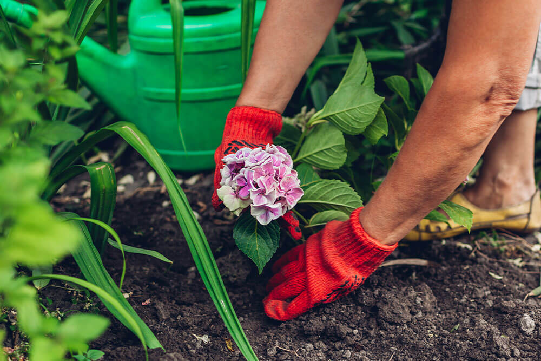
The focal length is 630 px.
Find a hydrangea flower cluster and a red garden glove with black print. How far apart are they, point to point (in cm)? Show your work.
Hydrangea flower cluster: at (259, 183), depth ≈ 83.2 cm
Red garden glove with black print: at (323, 268), depth ≈ 89.6 cm
Offset in the image plane ≈ 15.2 cm
Depth offset = 89.6 - 83.2 = 6.4 cm
Total distance = √(offset in the image plane² + depth offset²) = √(15.2² + 6.4²) = 16.5 cm
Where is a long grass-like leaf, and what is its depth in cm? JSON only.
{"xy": [107, 284], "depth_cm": 82.3}
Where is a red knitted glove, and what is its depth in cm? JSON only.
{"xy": [252, 137], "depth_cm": 94.2}
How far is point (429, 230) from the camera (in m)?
1.10
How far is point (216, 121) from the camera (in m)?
1.22
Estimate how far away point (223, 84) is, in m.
1.18
